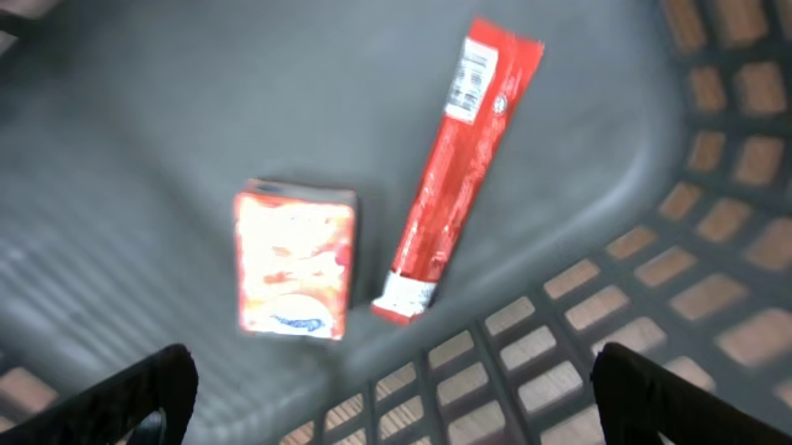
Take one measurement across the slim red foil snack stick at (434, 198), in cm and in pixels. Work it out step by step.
Real size ≈ 15.7 cm
Endpoints: (381, 316), (511, 32)
Size in the image = √((511 - 381)² + (316 - 32)²) = 312 px
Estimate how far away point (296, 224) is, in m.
0.184
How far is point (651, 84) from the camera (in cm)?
18.7
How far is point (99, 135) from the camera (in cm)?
19.7
